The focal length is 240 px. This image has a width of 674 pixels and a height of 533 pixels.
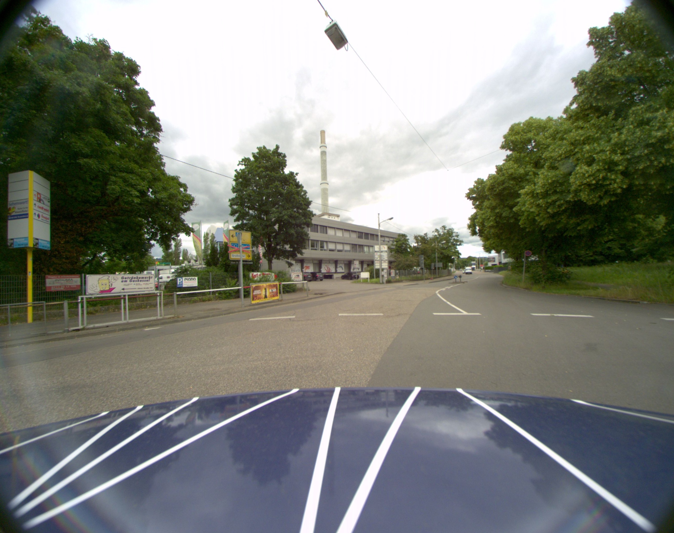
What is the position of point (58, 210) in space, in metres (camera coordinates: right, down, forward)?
(-12.26, -2.56, 10.35)

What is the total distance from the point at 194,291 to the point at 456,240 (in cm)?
7088

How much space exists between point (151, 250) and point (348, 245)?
137 feet

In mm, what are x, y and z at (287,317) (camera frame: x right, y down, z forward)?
(-1894, 1792, 8751)

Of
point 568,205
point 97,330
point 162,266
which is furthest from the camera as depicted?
point 162,266

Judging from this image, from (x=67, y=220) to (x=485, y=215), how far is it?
86.0 feet

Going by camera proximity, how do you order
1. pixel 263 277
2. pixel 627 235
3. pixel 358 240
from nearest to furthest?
1. pixel 263 277
2. pixel 627 235
3. pixel 358 240

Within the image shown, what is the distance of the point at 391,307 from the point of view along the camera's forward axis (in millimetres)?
10908

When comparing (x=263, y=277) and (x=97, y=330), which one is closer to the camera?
(x=97, y=330)

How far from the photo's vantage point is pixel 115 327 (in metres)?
7.45

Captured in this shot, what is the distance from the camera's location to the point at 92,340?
6.72m

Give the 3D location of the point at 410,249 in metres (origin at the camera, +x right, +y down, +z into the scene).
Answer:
(13.19, -3.62, 43.51)

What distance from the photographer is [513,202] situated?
18.2 meters

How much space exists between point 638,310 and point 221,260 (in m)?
20.3

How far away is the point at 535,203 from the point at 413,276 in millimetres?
30239

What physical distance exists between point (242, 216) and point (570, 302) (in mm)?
19784

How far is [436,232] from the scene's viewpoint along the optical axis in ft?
242

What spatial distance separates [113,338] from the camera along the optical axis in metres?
6.94

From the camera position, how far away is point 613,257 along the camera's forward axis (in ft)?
118

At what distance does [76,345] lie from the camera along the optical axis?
6327 mm

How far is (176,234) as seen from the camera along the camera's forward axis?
44.6 feet

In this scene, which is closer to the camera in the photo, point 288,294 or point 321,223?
point 288,294

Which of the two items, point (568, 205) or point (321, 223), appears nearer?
point (568, 205)
